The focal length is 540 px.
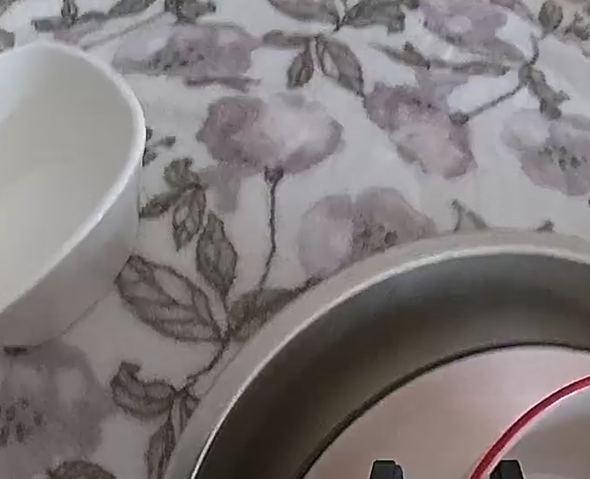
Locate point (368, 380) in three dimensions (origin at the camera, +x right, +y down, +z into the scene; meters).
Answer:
(0.019, 0.038, 0.140)

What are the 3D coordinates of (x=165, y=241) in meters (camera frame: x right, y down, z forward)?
(-0.055, 0.000, 0.226)

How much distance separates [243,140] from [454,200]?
102mm

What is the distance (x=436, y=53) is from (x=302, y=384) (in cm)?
22.1

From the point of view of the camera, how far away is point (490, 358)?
0.464ft

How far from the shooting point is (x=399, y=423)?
0.132 m

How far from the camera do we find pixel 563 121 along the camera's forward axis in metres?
0.274

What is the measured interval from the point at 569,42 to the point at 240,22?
0.671ft

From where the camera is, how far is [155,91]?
0.265 m

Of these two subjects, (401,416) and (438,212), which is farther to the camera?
(438,212)

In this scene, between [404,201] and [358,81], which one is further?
[358,81]

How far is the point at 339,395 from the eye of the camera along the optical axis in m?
0.138

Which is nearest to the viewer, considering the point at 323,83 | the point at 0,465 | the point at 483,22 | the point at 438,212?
the point at 0,465

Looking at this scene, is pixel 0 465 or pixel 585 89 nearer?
pixel 0 465

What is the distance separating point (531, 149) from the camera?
262 millimetres

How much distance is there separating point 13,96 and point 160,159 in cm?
7.8

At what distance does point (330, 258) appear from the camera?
22.5 centimetres

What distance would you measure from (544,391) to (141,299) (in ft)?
0.508

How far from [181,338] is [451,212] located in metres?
0.130

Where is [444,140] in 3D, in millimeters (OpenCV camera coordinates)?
(72, -51, 259)

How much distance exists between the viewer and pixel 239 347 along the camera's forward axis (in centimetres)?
20.5

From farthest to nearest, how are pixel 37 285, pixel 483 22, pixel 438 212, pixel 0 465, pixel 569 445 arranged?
pixel 483 22, pixel 438 212, pixel 0 465, pixel 37 285, pixel 569 445

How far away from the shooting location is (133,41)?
284mm
